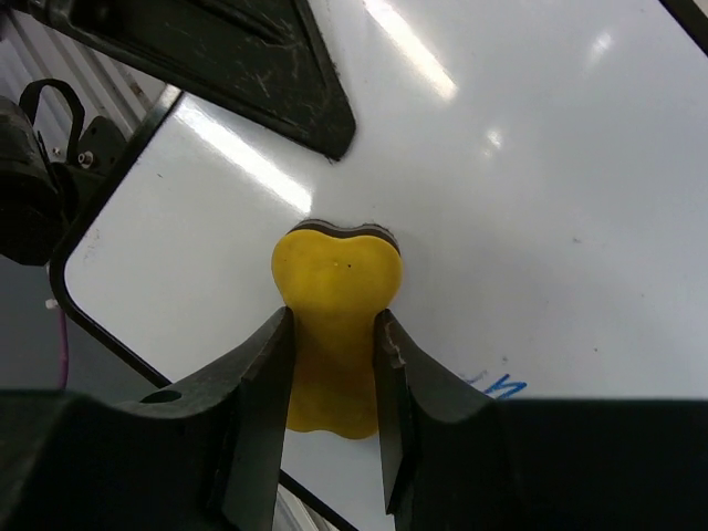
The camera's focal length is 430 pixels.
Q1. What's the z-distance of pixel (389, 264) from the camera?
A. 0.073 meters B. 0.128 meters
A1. B. 0.128 meters

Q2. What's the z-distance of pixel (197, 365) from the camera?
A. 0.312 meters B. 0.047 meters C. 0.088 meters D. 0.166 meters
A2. D. 0.166 meters

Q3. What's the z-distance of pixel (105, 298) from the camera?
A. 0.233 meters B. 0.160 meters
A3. B. 0.160 meters

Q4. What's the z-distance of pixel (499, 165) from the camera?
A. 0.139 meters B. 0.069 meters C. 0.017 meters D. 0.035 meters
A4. A. 0.139 meters

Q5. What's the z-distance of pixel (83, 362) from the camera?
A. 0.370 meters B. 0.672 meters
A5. A. 0.370 meters

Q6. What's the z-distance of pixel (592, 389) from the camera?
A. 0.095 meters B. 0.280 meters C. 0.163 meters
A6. C. 0.163 meters

